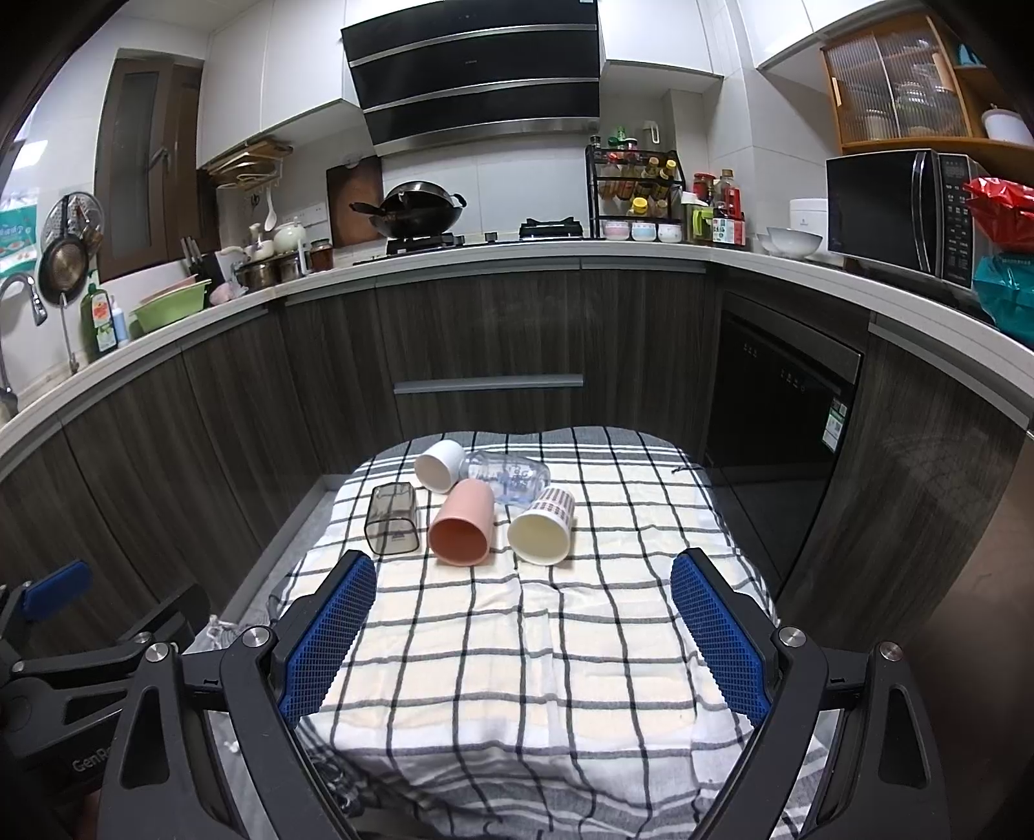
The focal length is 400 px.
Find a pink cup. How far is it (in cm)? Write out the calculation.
Pixel: (461, 529)
Edges: (436, 516), (493, 527)
Size in the image = √((493 - 436)² + (527 - 516)²) = 58 px
Actual size ≈ 6.8 cm
Distance from the camera = focal length · actual size / size in the image = 400 · 6.8 / 58 = 46.9 cm
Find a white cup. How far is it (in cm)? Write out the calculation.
Pixel: (436, 468)
Edges: (430, 490), (445, 440)
Size in the image = √((445 - 430)² + (490 - 440)²) = 52 px
Actual size ≈ 8.2 cm
Distance from the camera = focal length · actual size / size in the image = 400 · 8.2 / 52 = 63.1 cm
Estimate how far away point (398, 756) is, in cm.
25.7
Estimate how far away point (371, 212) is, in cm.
100.8
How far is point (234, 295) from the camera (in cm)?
121.6
